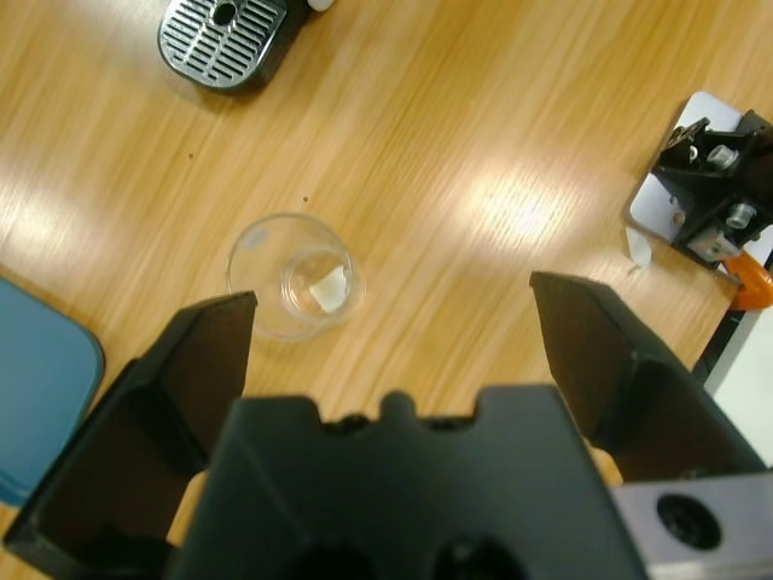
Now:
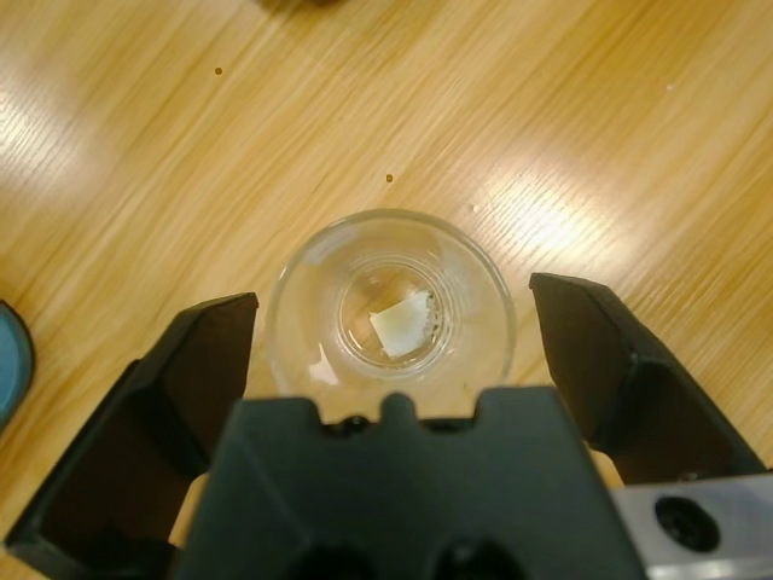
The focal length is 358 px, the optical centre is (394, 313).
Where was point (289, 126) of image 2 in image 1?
[238, 180]
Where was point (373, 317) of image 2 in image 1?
[312, 288]
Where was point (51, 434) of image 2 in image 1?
hidden
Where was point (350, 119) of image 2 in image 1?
[274, 168]
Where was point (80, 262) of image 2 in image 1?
[125, 289]
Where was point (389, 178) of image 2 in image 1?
[305, 199]
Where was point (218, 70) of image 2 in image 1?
[190, 155]
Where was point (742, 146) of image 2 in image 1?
[532, 128]
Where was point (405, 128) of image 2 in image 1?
[309, 167]
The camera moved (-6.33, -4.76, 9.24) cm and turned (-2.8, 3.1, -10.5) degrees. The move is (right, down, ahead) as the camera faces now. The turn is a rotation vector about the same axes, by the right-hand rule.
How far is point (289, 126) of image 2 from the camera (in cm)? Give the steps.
Same point in image 1: (238, 180)
Lens distortion: small
Without the rotation = (238, 180) rotated by (2.8, -3.1, 10.5) degrees = (241, 127)
Shift in x = 241 - 289 = -48 px
Pixels from centre = 241 - 394 = -153 px
Depth = (focal length * move right - pixels from centre * move ahead) / shift = (358 * (-6.33) - (-153) * 9.24) / (-48) = (-2266.14 - (-1413.72)) / (-48) = -852.42 / (-48) = 17.8 cm
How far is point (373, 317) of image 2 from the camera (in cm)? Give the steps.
Same point in image 1: (312, 288)
Lens distortion: small
Without the rotation = (312, 288) rotated by (2.8, -3.1, 10.5) degrees = (299, 253)
Shift in x = 299 - 373 = -74 px
Pixels from centre = 299 - 394 = -95 px
Depth = (focal length * move right - pixels from centre * move ahead) / shift = (358 * (-6.33) - (-95) * 9.24) / (-74) = (-2266.14 - (-877.8)) / (-74) = -1388.34 / (-74) = 18.8 cm
